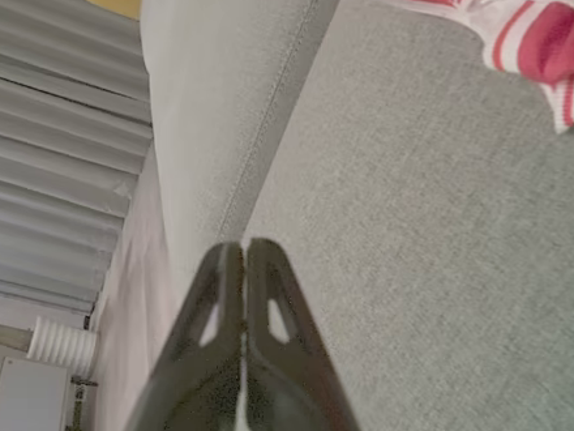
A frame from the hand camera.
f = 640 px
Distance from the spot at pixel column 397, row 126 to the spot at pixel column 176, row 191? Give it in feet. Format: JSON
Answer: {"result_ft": 1.9}
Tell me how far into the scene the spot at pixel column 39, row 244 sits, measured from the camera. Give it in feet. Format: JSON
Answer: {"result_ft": 12.9}
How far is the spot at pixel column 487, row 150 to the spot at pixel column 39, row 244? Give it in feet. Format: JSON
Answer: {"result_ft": 13.4}
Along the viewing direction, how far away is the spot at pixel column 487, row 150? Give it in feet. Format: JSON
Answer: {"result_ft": 0.7}
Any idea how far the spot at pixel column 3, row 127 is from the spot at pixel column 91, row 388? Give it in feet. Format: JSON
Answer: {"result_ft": 5.2}
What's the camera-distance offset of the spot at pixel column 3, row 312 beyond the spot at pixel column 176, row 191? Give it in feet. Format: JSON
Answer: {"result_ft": 9.9}
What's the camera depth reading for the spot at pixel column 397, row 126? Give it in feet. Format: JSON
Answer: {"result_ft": 0.9}
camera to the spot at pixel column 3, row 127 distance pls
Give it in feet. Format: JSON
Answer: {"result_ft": 11.8}
